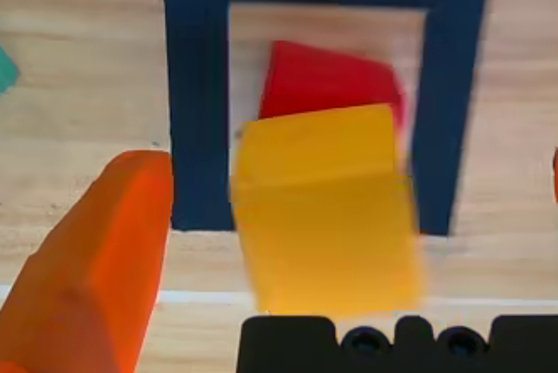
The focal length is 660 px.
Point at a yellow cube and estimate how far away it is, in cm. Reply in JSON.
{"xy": [322, 198], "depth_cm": 14.5}
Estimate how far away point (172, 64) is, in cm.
21.5
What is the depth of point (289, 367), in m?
0.076
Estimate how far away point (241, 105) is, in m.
0.221
